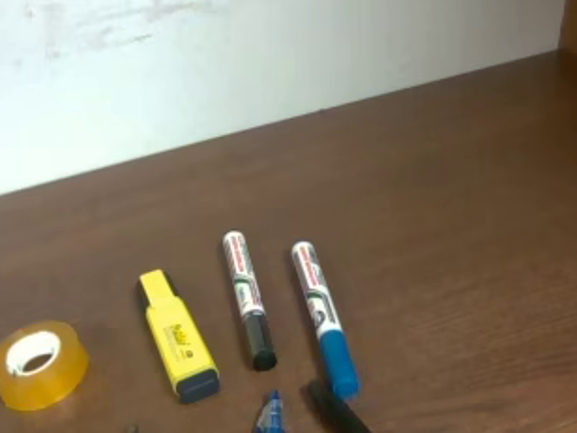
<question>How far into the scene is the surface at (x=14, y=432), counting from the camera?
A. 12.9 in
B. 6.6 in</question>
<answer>A</answer>
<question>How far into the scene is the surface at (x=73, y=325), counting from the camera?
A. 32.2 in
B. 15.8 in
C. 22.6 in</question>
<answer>B</answer>
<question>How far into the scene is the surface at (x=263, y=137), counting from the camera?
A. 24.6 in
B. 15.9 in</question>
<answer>A</answer>
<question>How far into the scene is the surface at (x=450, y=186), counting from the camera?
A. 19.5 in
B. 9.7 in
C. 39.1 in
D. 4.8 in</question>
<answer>A</answer>
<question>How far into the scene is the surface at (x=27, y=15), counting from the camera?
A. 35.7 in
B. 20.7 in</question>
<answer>B</answer>
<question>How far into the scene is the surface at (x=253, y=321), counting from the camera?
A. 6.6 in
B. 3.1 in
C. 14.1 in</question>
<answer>C</answer>
